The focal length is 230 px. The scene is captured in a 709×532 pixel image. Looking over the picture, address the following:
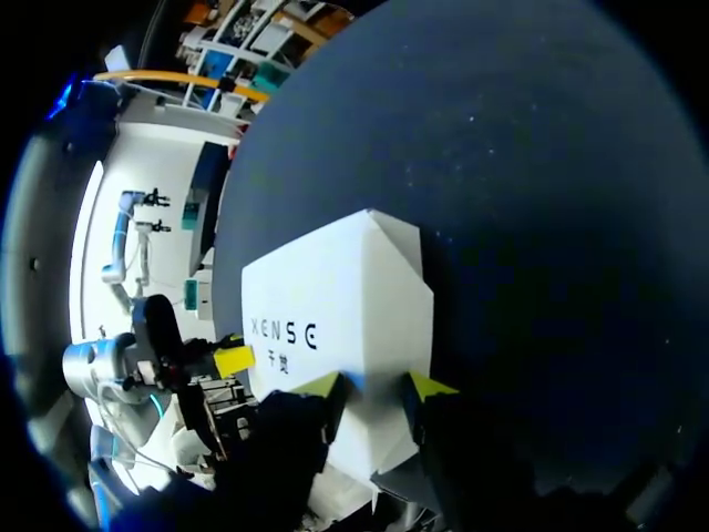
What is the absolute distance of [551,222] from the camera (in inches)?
3.33

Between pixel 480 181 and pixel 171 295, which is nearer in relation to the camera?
pixel 480 181

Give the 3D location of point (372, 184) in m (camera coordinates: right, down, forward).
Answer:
(0.002, -0.075, 0.164)

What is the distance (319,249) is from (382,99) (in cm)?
15.8

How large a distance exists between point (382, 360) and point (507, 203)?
0.331 ft

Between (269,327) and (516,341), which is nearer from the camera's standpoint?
(516,341)

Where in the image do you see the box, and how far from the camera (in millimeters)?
(331, 293), 114 millimeters

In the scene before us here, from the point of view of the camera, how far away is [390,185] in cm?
15.3

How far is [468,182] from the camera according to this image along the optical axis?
4.52 inches

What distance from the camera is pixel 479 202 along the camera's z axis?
4.37 inches

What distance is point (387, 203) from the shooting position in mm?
154

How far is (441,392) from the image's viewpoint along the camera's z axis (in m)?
0.08

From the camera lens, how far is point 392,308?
0.11 metres

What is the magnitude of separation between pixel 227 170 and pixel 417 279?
1.49 metres

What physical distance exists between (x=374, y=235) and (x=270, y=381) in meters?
0.15

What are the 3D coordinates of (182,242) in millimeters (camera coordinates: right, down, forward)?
(-2358, -525, 2167)

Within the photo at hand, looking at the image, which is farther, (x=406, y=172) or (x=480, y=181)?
(x=406, y=172)

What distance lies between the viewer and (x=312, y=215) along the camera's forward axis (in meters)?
0.22
